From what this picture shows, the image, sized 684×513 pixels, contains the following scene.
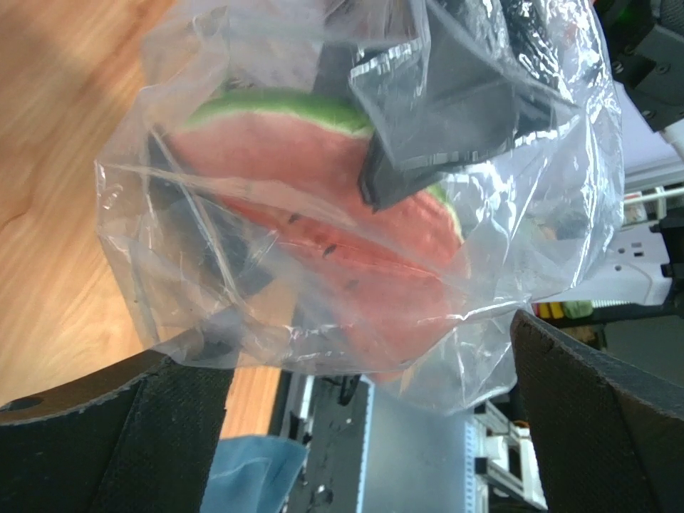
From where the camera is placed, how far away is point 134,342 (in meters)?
0.329

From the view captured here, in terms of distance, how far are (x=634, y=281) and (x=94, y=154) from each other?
1.443ft

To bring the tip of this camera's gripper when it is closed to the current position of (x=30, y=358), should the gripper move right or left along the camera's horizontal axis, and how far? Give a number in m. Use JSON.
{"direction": "left", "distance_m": 0.187}

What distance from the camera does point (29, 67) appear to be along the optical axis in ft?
1.007

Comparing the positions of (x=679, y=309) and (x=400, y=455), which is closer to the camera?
(x=679, y=309)

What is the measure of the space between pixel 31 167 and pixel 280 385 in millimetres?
268

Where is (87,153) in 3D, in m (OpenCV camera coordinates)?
(-0.173, -0.070, 0.329)

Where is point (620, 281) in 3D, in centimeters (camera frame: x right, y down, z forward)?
(24.7, 2.2, 39.0)

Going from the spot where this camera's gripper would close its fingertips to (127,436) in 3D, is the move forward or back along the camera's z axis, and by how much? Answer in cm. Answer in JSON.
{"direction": "back", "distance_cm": 9.0}

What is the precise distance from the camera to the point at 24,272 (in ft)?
0.922

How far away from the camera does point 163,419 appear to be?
0.224ft

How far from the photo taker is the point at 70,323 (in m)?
0.297

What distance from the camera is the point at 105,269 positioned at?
324mm

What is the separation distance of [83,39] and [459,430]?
770mm

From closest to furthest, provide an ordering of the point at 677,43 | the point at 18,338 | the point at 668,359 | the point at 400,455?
the point at 677,43 < the point at 18,338 < the point at 400,455 < the point at 668,359

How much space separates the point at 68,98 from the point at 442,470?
0.681 metres

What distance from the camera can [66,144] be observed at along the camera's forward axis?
31.7cm

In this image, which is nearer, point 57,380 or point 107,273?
point 57,380

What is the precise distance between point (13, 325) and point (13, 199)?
7.4cm

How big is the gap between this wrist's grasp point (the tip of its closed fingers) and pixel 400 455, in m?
0.519

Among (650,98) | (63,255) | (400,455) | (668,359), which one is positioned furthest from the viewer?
(668,359)

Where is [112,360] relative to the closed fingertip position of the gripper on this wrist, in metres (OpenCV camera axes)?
(-0.161, 0.048, 0.164)

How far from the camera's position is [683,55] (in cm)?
21.5

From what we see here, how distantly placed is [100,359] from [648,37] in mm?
361

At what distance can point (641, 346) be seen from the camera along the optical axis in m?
3.676

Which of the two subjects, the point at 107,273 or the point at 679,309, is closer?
the point at 107,273

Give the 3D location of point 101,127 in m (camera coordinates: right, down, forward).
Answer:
(-0.171, -0.092, 0.342)
